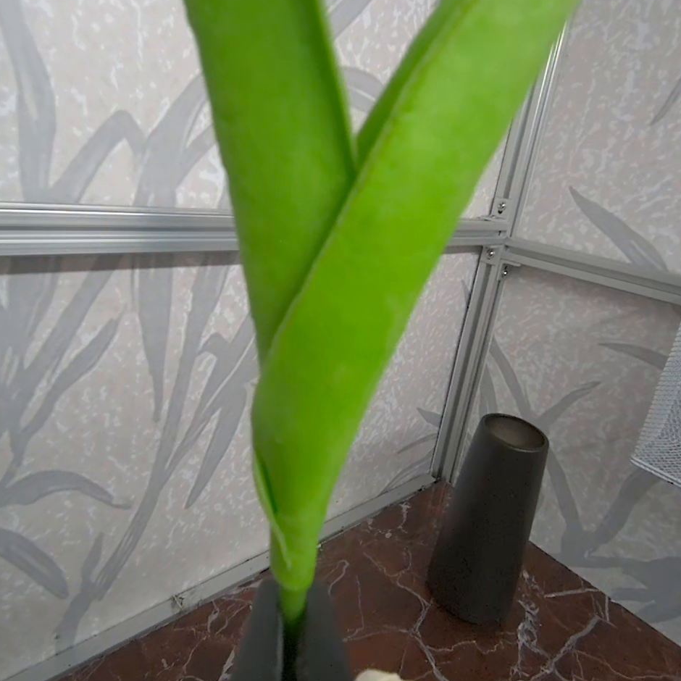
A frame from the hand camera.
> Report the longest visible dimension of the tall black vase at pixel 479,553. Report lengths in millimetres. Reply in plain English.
Tip to tip, the tall black vase at pixel 479,553 measures about 220 millimeters.
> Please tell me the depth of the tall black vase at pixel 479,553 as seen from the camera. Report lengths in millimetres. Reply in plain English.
The range from the camera to the tall black vase at pixel 479,553 is 527 millimeters.
